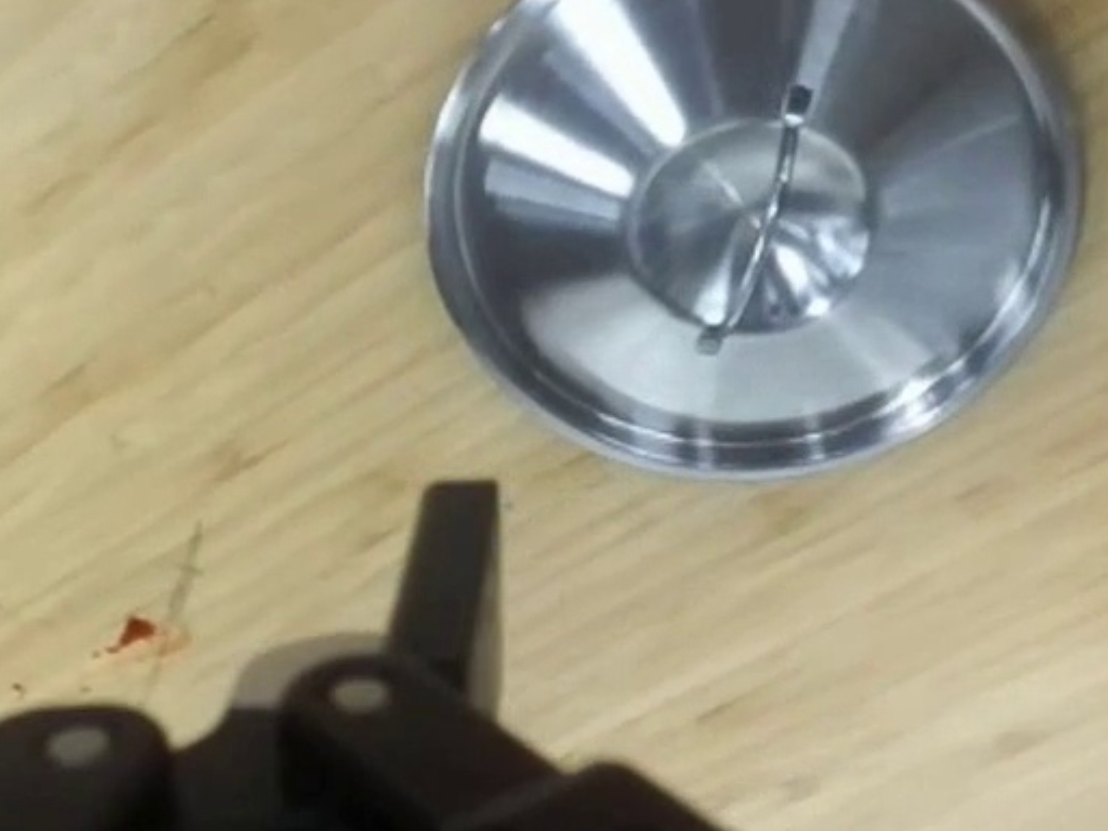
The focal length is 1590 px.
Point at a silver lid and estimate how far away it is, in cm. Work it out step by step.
Position in the image: (758, 143)
Endpoints: (427, 191), (1078, 191)
Span in the image = 1078 - 427 = 651 px
Real span ≈ 11.8 cm
Distance = focal length * real span / span in the image = 1590 * 11.8 / 651 = 28.8 cm
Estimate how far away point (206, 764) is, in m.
0.115
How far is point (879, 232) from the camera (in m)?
0.292
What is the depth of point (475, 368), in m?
0.317
